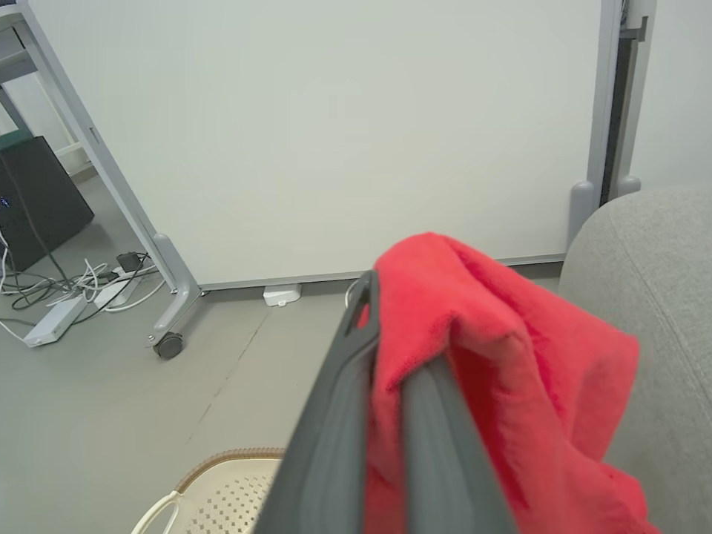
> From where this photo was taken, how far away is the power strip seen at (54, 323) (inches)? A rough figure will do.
Close to 45 inches.
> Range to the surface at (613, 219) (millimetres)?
Estimated at 379 millimetres.
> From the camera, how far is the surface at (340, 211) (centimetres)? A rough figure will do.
Its depth is about 79 centimetres.
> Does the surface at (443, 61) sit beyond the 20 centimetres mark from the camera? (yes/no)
Yes
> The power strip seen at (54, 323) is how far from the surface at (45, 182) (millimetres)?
Approximately 1138 millimetres.
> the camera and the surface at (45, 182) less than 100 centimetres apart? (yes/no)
No
